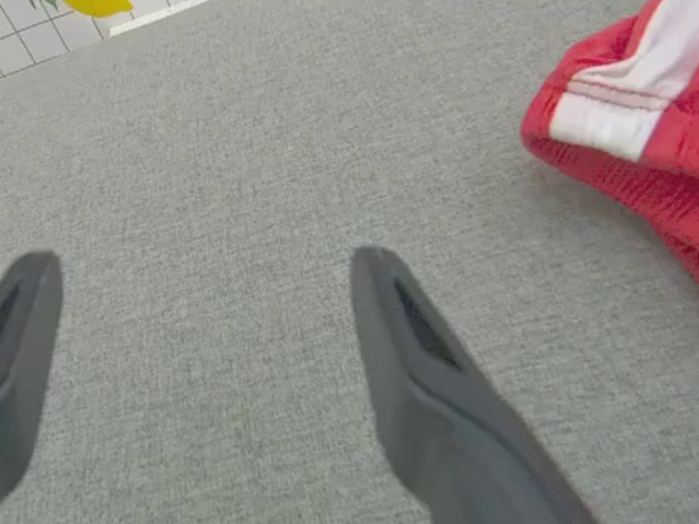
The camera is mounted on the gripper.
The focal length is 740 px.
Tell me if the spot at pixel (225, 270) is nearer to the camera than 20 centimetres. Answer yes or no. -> No
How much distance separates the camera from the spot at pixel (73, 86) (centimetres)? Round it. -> 36 centimetres
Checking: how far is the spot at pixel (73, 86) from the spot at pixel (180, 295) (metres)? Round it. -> 0.19 metres
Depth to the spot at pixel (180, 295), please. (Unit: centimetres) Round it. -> 24 centimetres
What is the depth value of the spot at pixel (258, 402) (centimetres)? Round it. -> 21 centimetres
